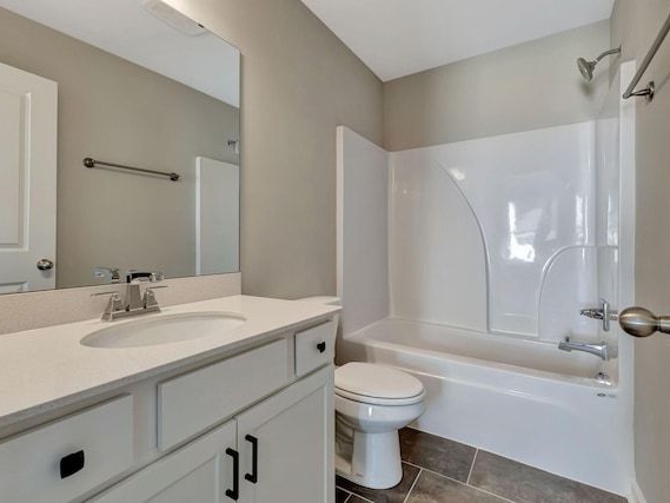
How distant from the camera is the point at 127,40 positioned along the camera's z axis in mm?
1143

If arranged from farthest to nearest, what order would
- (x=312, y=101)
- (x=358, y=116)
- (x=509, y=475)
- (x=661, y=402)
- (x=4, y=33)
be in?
(x=358, y=116)
(x=312, y=101)
(x=509, y=475)
(x=661, y=402)
(x=4, y=33)

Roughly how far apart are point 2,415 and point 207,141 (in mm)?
1166

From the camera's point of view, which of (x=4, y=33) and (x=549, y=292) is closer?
(x=4, y=33)

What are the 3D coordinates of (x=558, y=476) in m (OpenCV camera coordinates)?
(1.08, 1.08, 1.53)

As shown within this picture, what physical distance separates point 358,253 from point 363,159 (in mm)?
703

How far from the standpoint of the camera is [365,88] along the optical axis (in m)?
2.53

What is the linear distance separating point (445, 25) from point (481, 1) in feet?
0.82

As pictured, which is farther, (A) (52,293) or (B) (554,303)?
(B) (554,303)

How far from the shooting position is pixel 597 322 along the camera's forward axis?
2.02 m

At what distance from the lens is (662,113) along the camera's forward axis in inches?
44.3

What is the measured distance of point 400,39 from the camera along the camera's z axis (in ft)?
7.23

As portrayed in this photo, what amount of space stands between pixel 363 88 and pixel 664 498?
2.70 meters

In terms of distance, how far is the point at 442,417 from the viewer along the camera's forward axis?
183cm

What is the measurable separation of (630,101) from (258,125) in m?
1.73

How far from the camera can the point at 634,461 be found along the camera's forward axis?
1399 millimetres

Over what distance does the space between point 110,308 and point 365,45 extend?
88.2 inches

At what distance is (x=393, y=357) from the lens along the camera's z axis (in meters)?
1.96

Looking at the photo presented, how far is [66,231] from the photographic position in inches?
39.2

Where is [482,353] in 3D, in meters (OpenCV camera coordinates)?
(1.06, 0.74, 2.30)

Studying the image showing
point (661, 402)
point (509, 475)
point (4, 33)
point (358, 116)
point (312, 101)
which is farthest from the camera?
point (358, 116)

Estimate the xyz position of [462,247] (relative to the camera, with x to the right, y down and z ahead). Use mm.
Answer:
(985, -28, 2475)
